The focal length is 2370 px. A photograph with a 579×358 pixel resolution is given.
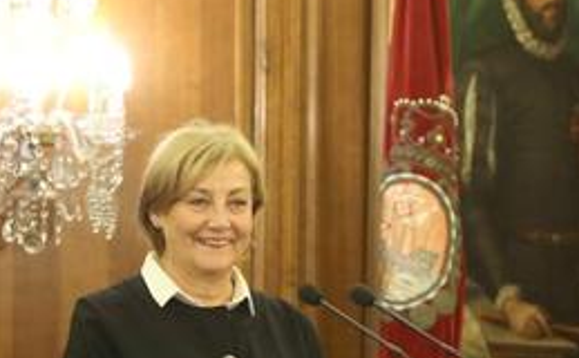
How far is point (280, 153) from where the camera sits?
273 inches

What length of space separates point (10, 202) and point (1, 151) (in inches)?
6.3

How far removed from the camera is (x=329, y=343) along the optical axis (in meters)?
6.95

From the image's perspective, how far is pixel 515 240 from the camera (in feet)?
24.5

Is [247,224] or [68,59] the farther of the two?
[68,59]

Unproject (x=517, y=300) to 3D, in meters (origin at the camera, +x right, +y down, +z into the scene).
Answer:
(0.71, 0.38, 7.46)

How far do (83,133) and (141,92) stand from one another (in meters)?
0.37

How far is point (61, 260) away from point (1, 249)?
0.59 ft

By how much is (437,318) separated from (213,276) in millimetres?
1670

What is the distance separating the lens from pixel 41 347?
256 inches

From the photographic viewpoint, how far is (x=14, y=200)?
6409mm

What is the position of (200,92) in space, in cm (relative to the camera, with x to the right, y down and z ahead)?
(-26, -25, 682)

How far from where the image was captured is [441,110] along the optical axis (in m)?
6.60

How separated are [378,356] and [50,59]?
4.06 feet

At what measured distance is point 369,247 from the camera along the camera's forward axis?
704cm

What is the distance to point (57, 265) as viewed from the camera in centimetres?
653

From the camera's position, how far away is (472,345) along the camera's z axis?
24.1 ft

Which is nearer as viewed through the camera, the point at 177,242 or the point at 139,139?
the point at 177,242

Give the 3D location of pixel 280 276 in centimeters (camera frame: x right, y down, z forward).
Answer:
(-3, 28, 691)

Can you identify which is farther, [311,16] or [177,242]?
[311,16]

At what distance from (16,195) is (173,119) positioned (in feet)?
1.95
